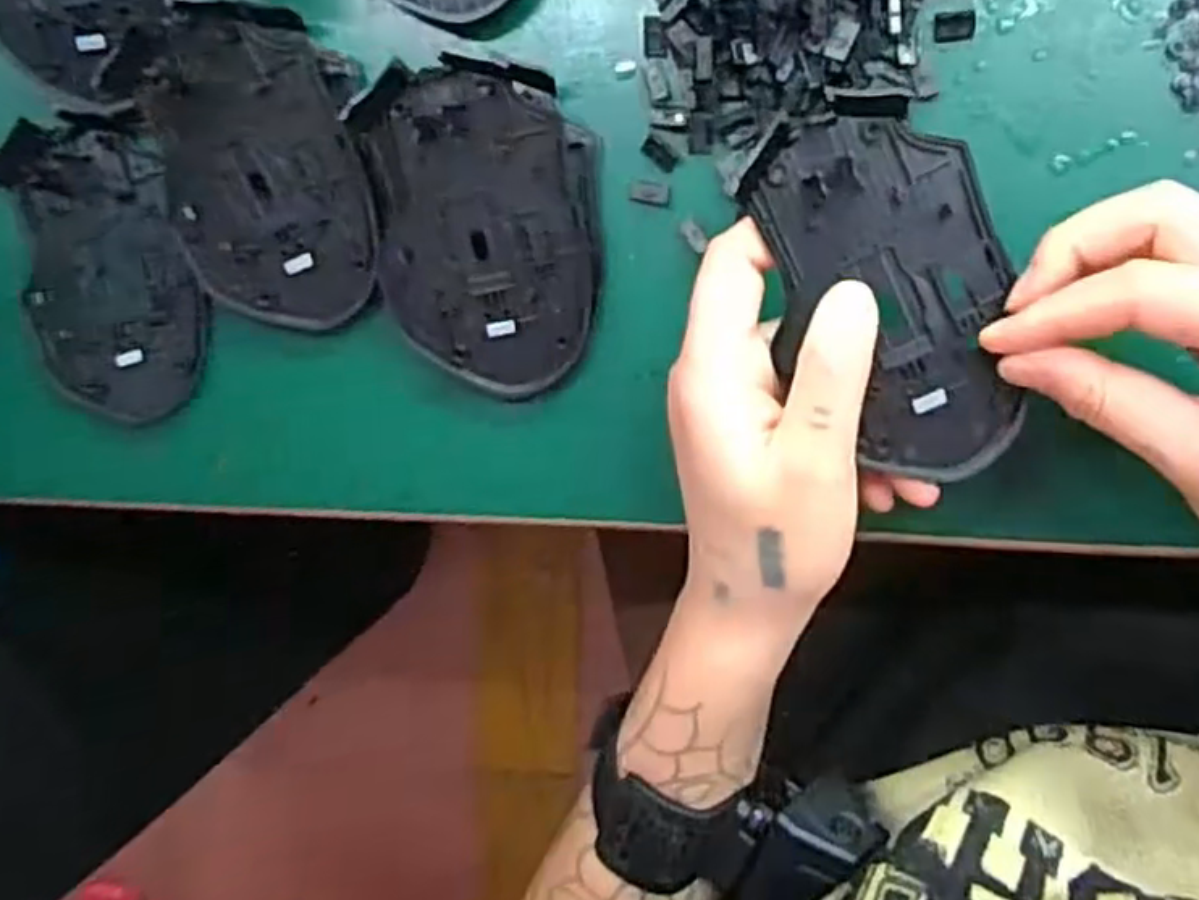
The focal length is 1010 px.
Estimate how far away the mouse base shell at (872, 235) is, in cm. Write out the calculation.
Opposite edges: (840, 101), (927, 482)
Physical size ≈ 11.7 cm
Apparent size = √((927 − 840)² + (482 − 101)²) = 391 px
Distance = focal length × physical size ÷ apparent size = 1010 × 11.7 ÷ 391 = 30.2 cm
